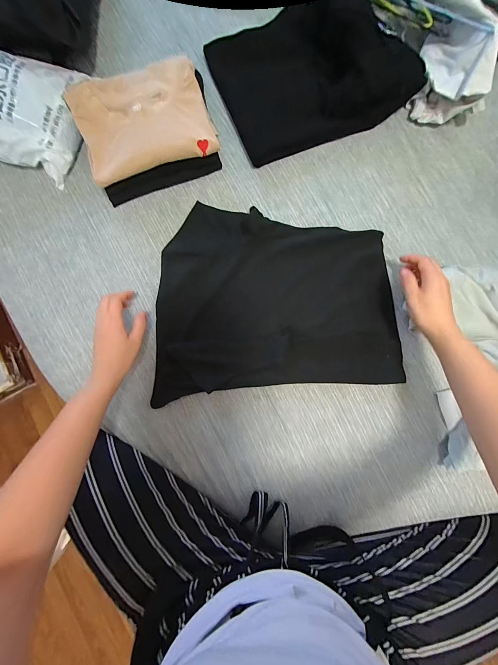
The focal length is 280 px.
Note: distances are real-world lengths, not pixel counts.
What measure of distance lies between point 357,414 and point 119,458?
1.365ft

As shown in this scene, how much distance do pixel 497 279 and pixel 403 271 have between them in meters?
0.18

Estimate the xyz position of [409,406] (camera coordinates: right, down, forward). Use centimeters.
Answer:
(27.9, 12.8, 48.2)

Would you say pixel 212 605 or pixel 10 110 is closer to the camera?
pixel 212 605

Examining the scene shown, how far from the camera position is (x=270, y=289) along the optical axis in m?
0.50

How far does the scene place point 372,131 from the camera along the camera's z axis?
52.6 cm

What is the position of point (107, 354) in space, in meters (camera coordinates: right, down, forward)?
(-0.200, 0.030, 0.393)

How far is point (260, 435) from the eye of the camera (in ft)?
1.60

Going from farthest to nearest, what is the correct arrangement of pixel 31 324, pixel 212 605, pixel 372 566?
pixel 31 324, pixel 372 566, pixel 212 605

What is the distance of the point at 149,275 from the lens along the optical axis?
0.51 metres

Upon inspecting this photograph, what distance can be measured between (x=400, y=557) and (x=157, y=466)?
0.43 m

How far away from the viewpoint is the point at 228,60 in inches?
21.20

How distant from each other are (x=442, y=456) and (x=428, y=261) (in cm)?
32.7

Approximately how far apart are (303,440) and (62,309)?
0.49 metres

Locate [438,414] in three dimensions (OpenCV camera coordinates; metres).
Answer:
(0.326, 0.141, 0.477)

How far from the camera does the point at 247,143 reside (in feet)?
1.73

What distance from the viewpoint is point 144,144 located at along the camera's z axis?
0.47 m

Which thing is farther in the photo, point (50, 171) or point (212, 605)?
point (50, 171)

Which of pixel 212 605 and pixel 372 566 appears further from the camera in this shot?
pixel 372 566

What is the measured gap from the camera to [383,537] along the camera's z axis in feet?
1.58

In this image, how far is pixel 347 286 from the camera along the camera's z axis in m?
0.50

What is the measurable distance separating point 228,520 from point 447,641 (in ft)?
1.11

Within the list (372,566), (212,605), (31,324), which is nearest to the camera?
(212,605)
